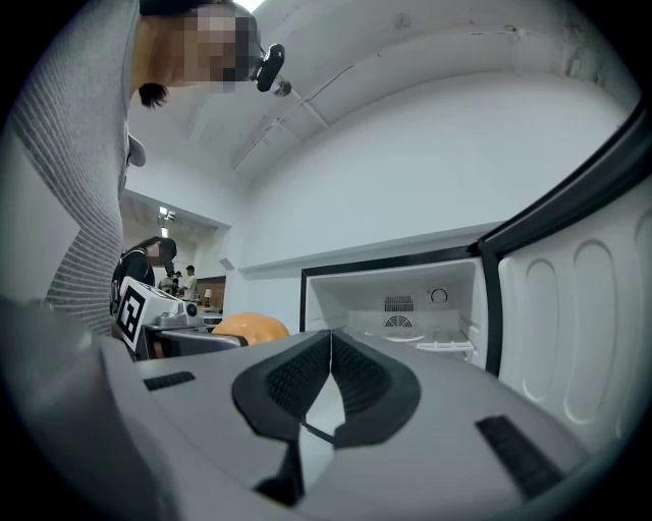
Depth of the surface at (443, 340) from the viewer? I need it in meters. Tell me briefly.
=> Around 0.275 m.
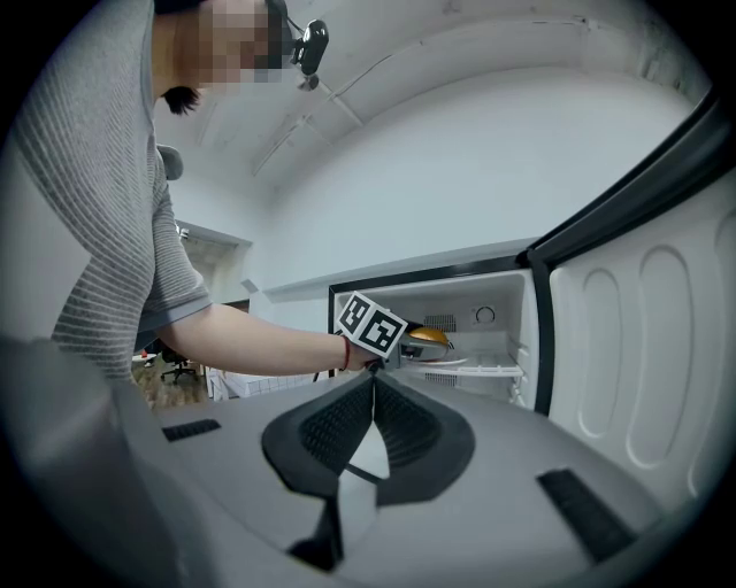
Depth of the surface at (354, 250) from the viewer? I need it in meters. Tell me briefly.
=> Around 1.375 m.
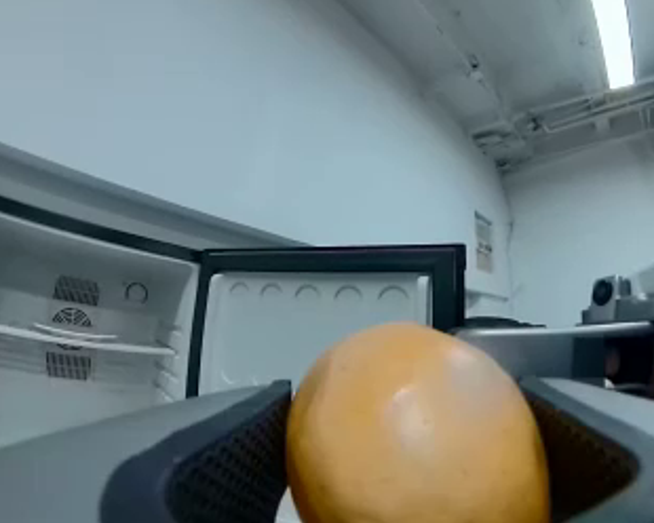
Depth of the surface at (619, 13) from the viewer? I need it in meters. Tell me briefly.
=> Around 1.041 m.
